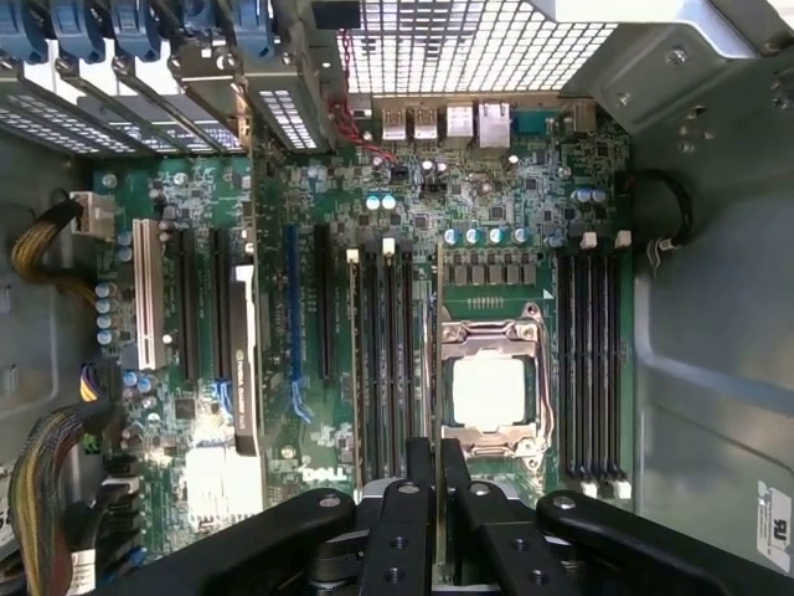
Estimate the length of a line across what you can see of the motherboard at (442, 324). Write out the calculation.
True size: about 31.1 cm
Edges: (117, 361), (631, 303)
Size in pixels = sqrt((631 - 117)^2 + (361 - 303)^2) = 517 px
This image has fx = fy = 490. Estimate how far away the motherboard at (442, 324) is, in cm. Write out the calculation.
Distance from the camera = focal length * true size / size in pixels = 490 * 31.1 / 517 = 29.5 cm
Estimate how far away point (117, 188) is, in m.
0.29
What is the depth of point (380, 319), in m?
0.29
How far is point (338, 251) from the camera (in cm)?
29.3
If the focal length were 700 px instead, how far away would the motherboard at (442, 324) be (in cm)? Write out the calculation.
Distance from the camera = focal length * true size / size in pixels = 700 * 31.1 / 517 = 42.1 cm
